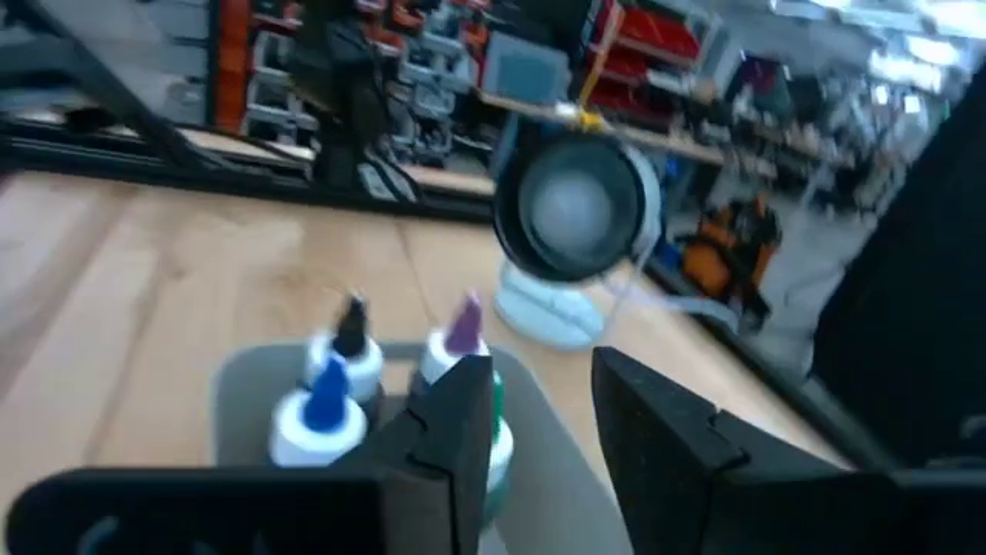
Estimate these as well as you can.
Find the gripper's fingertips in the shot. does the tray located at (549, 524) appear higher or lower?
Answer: Lower
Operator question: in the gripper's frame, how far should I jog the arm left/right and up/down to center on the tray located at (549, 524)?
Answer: Right 13 millimeters, then down 124 millimeters
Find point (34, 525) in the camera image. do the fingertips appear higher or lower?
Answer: Higher
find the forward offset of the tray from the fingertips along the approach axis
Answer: 73 millimeters
